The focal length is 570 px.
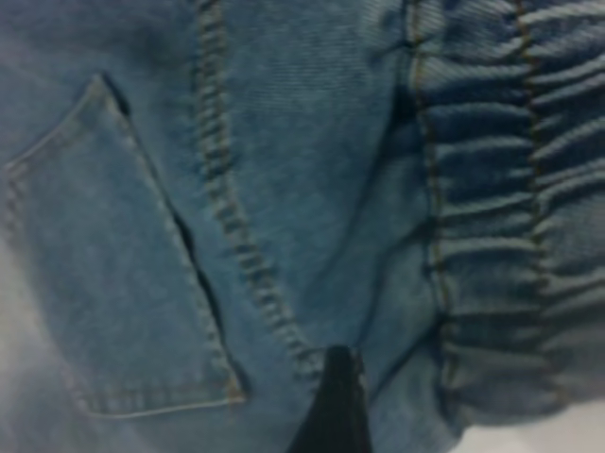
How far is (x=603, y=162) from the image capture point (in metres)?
0.13

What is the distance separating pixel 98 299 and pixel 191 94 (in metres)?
0.11

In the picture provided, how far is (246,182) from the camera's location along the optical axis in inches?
7.00

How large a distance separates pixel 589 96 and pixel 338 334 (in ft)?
0.30

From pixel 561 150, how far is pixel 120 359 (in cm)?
19.1

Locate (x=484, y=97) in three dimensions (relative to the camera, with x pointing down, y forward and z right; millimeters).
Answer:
(-33, 142, 46)

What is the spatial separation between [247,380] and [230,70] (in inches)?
4.22

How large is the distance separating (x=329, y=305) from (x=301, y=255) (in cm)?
1.7

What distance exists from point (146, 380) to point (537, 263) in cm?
16.4

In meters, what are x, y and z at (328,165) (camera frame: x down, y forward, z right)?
(-0.019, 0.163, 0.009)

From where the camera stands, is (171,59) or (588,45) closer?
(588,45)

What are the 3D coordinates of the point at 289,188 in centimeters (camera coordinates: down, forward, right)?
(-1.3, 17.1, -0.2)

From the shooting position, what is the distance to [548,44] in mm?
132

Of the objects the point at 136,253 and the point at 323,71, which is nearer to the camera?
the point at 323,71

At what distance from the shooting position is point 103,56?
0.664ft

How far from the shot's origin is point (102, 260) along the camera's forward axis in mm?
236

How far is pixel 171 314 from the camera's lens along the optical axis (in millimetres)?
222

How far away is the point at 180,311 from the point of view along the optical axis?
21.8 cm

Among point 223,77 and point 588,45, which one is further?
point 223,77

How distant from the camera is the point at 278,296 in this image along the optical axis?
183mm

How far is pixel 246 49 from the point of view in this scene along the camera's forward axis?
0.562 ft
